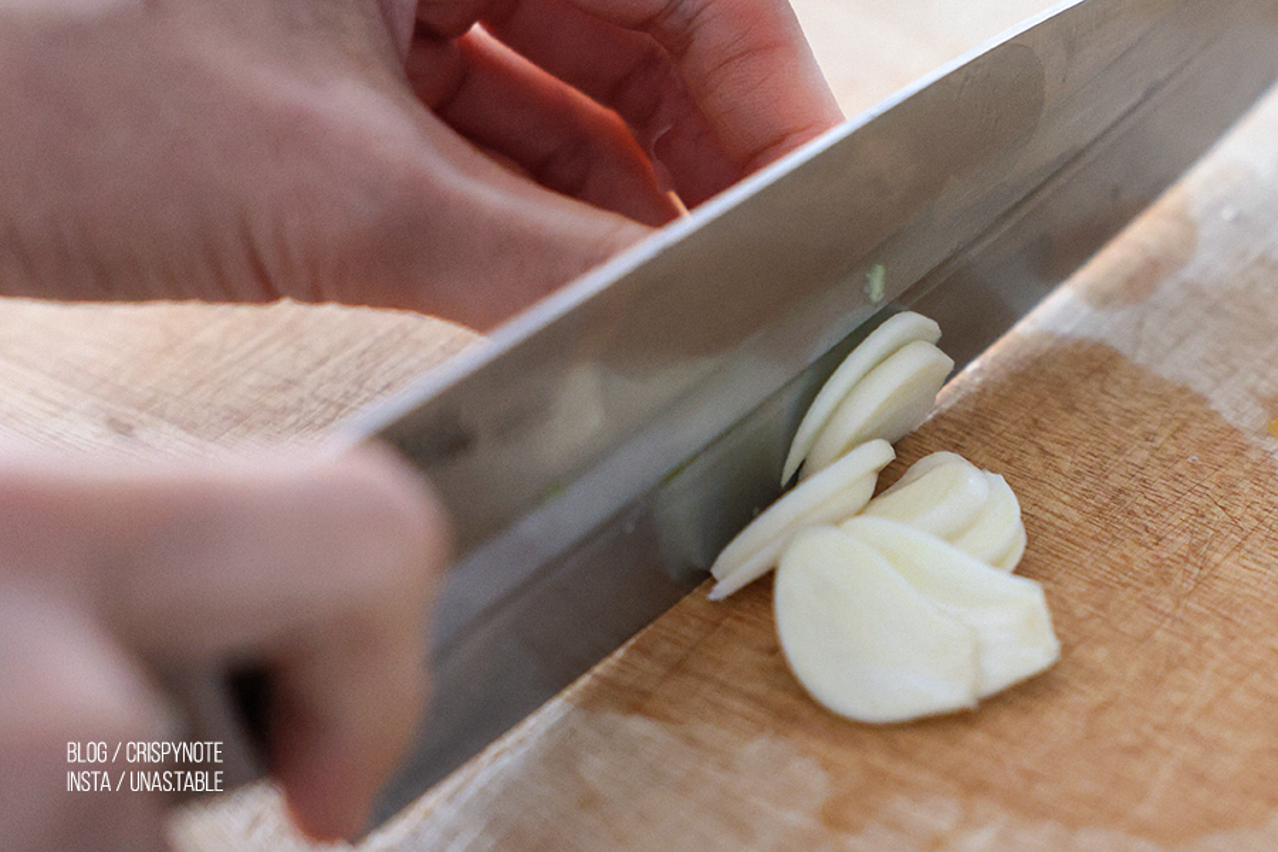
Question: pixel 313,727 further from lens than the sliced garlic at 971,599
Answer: Nope.

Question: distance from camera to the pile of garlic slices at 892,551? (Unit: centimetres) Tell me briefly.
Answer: Measured from the camera, the pile of garlic slices at 892,551 is 15.6 cm away.

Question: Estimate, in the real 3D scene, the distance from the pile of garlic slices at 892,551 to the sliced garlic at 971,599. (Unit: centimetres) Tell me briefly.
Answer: The pile of garlic slices at 892,551 and the sliced garlic at 971,599 are 1.0 cm apart.

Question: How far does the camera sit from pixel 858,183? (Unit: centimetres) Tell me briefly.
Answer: From where the picture was taken, pixel 858,183 is about 16.5 cm away.

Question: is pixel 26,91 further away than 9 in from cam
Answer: Nope.

